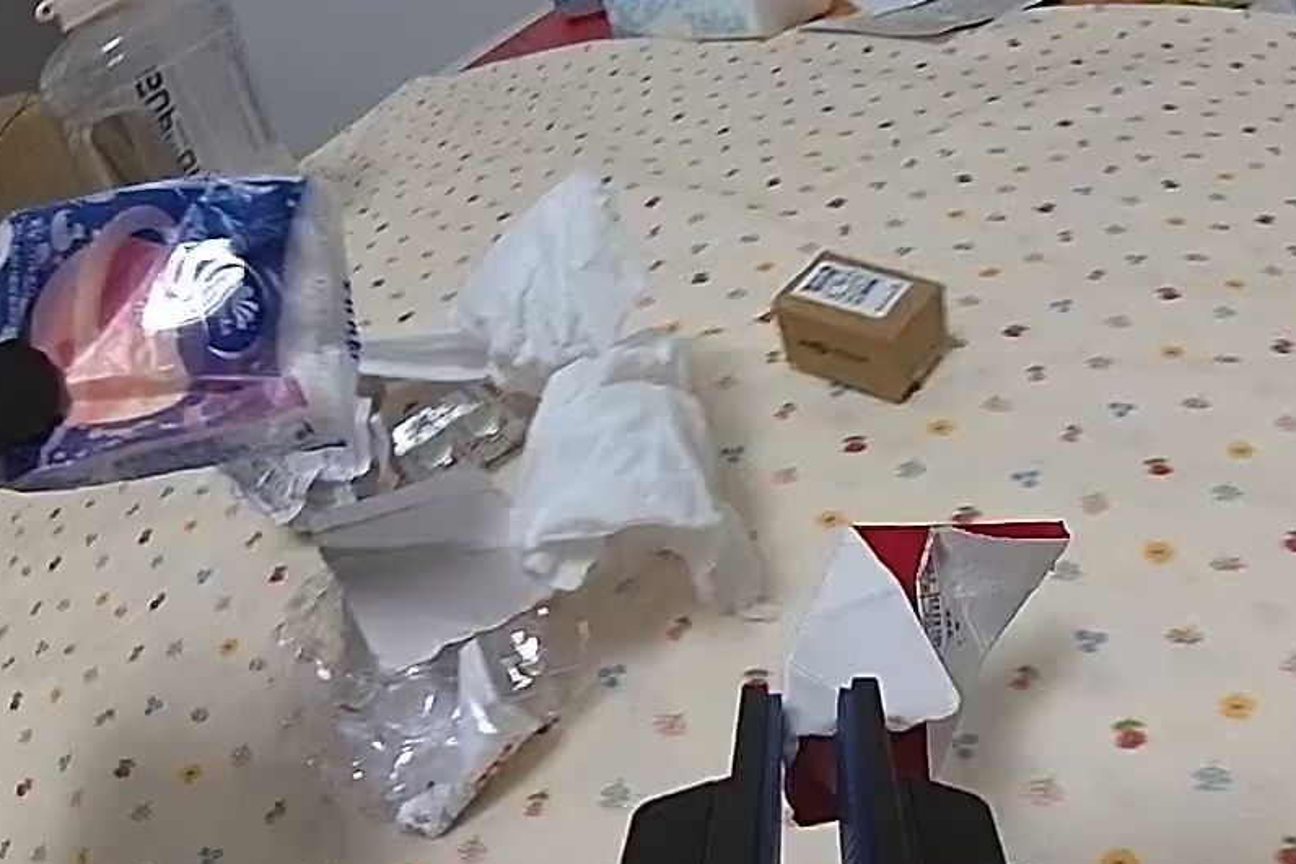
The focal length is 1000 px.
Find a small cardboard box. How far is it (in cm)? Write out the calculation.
Pixel: (855, 324)
Opposite edges: (776, 296), (945, 352)
Size in the image = √((945 − 776)² + (352 − 296)²) = 178 px
Real size ≈ 5.6 cm
Distance from the camera = focal length × real size / size in the image = 1000 × 5.6 / 178 = 31.5 cm
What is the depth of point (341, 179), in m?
0.602
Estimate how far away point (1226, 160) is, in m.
0.394
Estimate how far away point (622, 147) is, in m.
0.515
